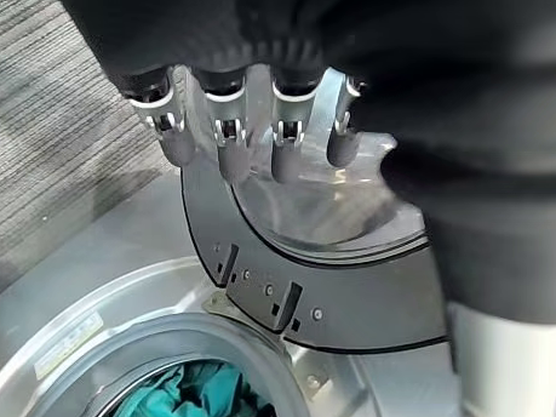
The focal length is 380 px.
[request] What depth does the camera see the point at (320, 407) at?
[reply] 27.6cm
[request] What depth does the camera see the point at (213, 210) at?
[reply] 39.6cm
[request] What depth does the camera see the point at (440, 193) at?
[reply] 6.3cm
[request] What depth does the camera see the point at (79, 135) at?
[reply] 58.9cm
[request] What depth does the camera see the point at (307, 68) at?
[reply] 9.6cm
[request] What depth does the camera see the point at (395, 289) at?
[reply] 25.4cm
